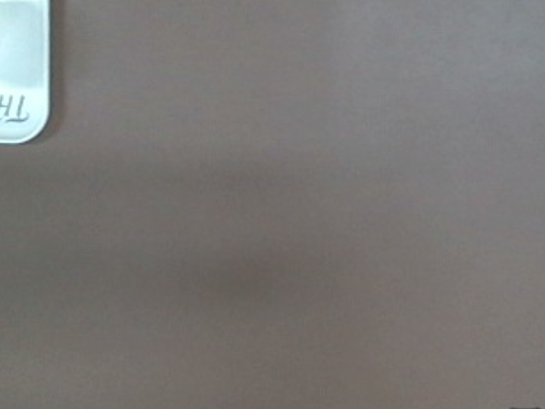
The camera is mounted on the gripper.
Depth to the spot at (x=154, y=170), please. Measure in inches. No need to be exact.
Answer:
approx. 25in
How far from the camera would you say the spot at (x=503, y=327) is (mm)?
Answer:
approx. 605mm
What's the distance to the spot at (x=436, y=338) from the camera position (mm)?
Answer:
approx. 616mm
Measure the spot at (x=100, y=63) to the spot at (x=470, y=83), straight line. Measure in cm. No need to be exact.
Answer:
approx. 32cm
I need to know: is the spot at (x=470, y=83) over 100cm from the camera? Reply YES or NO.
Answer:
NO
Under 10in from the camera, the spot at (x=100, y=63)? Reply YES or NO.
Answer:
NO
